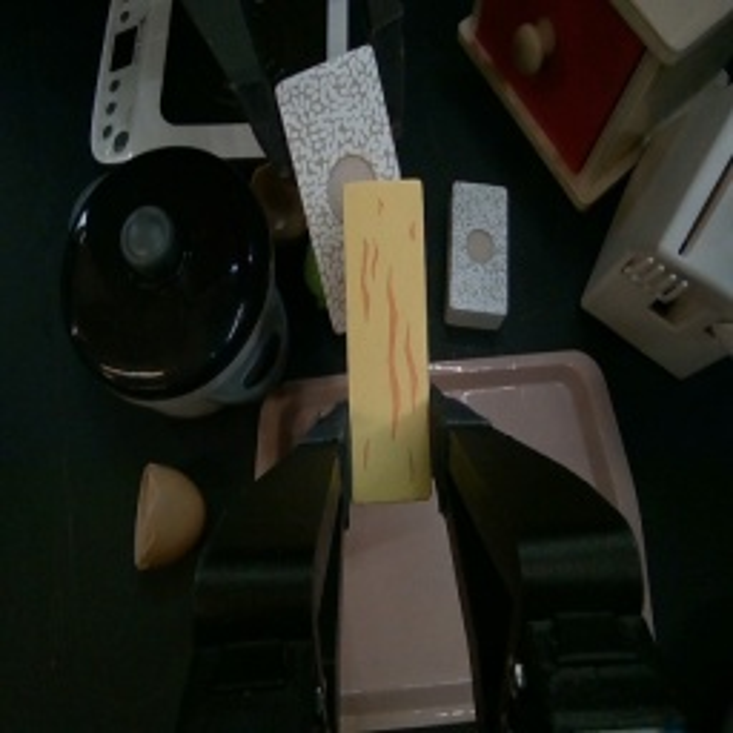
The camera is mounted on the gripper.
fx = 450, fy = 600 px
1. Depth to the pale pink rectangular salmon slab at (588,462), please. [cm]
approx. 27.6 centimeters
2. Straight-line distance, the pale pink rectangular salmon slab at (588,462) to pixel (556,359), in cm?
approx. 5.1 centimeters
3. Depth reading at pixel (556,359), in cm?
approx. 28.6 centimeters
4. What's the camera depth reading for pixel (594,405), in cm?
approx. 27.7 centimeters
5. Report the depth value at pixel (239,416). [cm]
approx. 28.1 centimeters
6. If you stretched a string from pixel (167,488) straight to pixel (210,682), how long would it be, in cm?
approx. 18.7 centimeters
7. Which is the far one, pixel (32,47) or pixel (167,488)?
pixel (32,47)
